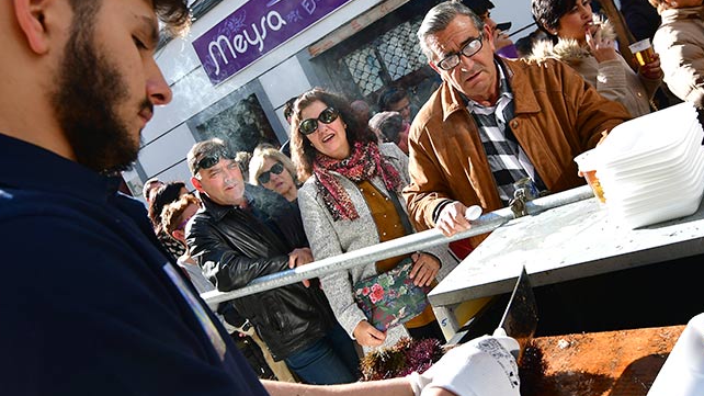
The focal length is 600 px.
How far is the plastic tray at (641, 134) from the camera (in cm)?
210.2
